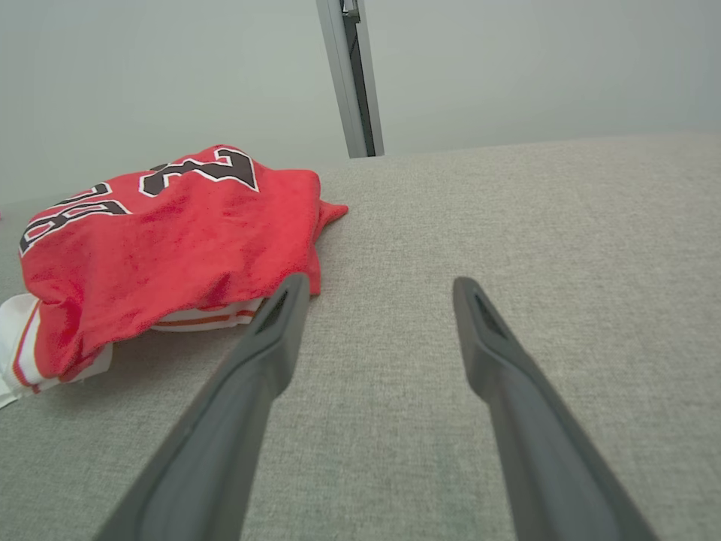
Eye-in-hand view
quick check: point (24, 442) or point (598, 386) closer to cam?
point (598, 386)
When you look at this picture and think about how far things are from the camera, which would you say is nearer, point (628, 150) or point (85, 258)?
point (85, 258)
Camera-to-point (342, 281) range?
23.2 centimeters
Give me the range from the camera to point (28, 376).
17.3 centimeters
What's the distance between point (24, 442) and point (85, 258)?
9.6 centimeters
